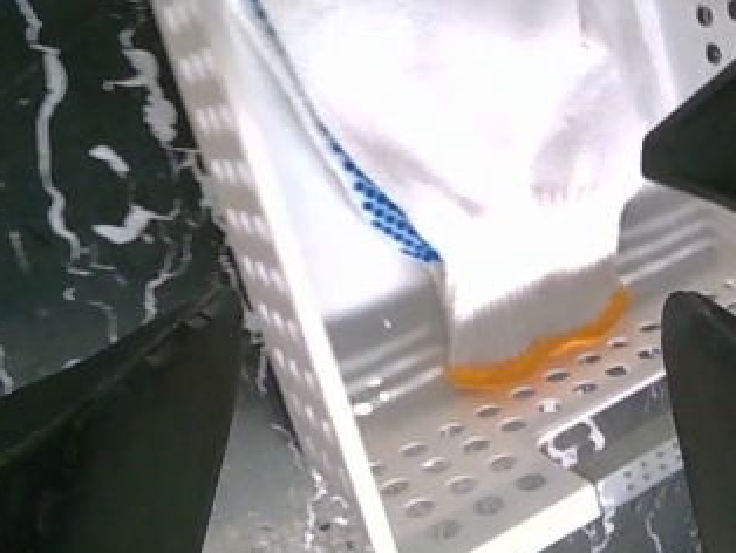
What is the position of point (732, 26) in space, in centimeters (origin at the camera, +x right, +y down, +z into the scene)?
(13.4, -9.2, 32.1)

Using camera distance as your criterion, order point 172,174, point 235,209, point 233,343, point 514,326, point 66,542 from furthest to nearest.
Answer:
point 514,326
point 172,174
point 235,209
point 233,343
point 66,542

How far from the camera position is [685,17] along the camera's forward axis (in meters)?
0.339

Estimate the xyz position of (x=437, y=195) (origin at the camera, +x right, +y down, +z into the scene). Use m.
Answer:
(0.023, -0.026, 0.297)

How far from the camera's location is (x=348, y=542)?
32.5 cm

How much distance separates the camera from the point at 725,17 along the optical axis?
323 mm

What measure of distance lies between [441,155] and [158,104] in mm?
90

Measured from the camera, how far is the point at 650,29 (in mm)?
350

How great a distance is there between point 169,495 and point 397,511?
0.154 metres

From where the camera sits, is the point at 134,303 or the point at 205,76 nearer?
the point at 205,76

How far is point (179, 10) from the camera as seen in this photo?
236 mm

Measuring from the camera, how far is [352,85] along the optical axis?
0.284 meters

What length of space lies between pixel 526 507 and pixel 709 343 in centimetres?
14.4

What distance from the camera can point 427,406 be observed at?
1.042 feet

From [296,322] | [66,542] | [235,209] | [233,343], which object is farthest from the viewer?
[235,209]

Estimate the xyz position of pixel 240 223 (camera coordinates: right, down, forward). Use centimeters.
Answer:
(-3.6, -1.5, 26.5)

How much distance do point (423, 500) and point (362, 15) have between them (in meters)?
0.147

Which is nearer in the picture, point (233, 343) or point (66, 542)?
point (66, 542)

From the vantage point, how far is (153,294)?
0.947 feet

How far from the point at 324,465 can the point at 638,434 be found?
9.6 centimetres

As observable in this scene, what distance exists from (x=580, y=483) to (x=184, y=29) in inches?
6.44

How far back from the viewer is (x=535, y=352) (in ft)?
1.040

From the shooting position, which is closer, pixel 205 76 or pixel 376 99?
pixel 205 76
